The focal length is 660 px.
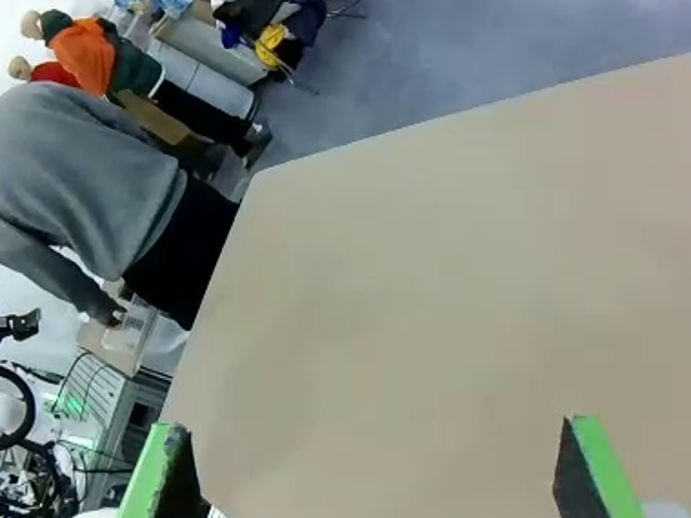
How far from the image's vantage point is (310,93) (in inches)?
151.01

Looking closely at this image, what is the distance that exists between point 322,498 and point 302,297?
0.32 meters

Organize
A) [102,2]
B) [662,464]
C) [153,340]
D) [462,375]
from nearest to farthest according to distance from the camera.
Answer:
[662,464], [462,375], [153,340], [102,2]

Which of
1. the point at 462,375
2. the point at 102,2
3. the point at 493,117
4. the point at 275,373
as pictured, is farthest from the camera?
the point at 102,2

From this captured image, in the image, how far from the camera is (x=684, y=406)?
0.43m

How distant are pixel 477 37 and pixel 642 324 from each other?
7.564 ft

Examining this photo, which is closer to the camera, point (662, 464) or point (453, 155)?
point (662, 464)

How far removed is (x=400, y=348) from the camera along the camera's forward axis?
724 mm

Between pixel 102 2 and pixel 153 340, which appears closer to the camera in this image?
pixel 153 340

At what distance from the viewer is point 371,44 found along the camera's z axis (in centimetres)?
339.4

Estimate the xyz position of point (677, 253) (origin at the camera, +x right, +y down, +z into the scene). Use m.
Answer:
(0.266, -0.004, 0.482)

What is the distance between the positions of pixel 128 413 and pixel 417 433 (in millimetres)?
1865

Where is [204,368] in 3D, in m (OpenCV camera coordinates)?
(-0.250, 0.193, 1.139)

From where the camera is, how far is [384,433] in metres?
0.68

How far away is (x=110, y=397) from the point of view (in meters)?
2.29

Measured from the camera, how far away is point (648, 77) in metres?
0.58

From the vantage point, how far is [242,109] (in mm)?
4137

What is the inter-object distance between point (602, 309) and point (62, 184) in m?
1.29

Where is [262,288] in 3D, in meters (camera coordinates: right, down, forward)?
(-0.136, 0.048, 1.077)

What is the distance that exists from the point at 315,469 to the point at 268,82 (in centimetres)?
408.5

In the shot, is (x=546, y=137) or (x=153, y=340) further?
(x=153, y=340)

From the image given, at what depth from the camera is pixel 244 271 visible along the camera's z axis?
1.17 m

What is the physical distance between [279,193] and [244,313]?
0.23 m
